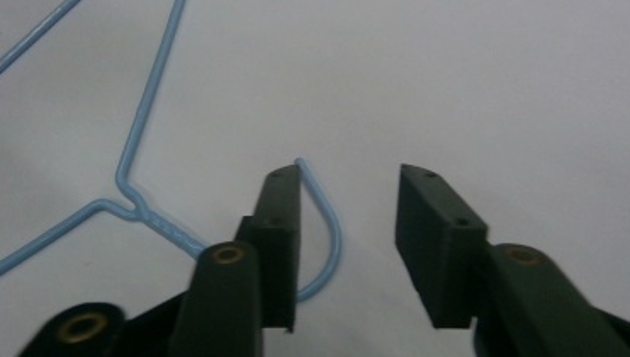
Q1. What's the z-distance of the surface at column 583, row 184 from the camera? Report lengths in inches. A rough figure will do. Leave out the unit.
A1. 6

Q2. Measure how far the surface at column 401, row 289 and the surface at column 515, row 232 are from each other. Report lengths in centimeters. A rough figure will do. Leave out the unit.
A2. 5

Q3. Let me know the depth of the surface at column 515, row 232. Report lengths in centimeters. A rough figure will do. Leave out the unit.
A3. 15

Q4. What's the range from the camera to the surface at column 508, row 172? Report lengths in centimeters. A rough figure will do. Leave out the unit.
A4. 16

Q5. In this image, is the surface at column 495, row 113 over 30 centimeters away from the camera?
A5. no

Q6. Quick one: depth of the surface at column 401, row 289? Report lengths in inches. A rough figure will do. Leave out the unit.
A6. 6

